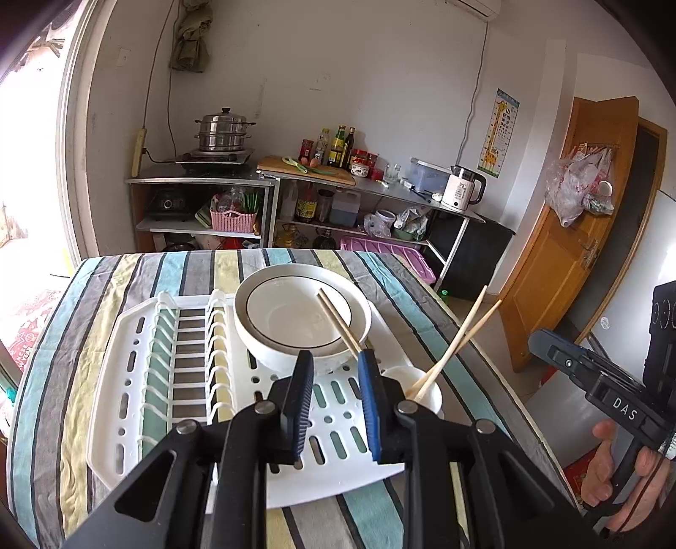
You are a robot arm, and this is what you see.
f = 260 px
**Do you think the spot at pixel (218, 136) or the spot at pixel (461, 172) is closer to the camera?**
From the camera's viewpoint, the closer of the spot at pixel (218, 136) and the spot at pixel (461, 172) is the spot at pixel (218, 136).

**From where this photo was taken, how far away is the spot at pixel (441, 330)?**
The spot at pixel (441, 330) sits 16.7 inches from the camera.

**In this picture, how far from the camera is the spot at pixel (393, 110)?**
The spot at pixel (393, 110) is at a depth of 48.9 inches.

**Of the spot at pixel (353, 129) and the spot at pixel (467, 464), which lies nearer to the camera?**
Between the spot at pixel (353, 129) and the spot at pixel (467, 464), the one more in the foreground is the spot at pixel (467, 464).

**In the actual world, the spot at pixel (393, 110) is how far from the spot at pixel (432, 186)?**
Taking depth into account, the spot at pixel (393, 110) and the spot at pixel (432, 186) are 20.6 inches apart.

